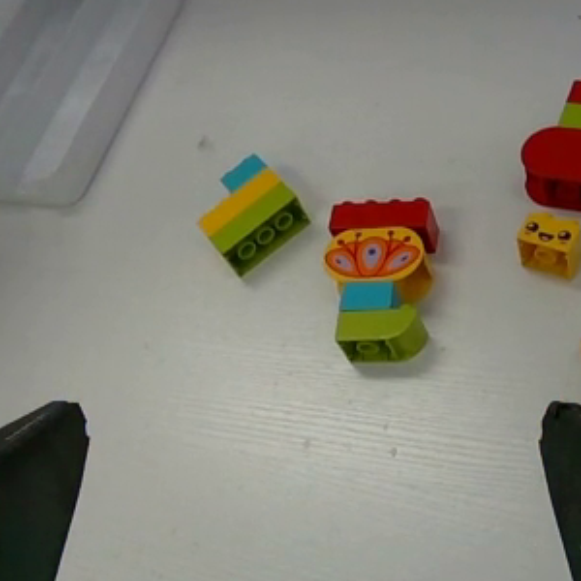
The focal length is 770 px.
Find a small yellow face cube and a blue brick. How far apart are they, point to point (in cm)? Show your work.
Small yellow face cube: at (550, 241), depth ~ 42.4 cm
Blue brick: at (361, 295), depth ~ 44.7 cm
Difference across the image ~ 10.8 cm
Depth difference = 44.7 - 42.4 = 2.3 cm
Total distance = sqrt(difference across the image**2 + depth difference**2) = sqrt(10.8**2 + 2.3**2) = 11.0 cm
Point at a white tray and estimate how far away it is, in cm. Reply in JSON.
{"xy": [59, 37], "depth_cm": 75.4}
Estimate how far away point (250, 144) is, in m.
0.585
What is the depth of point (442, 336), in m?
0.453
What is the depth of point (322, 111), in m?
0.578
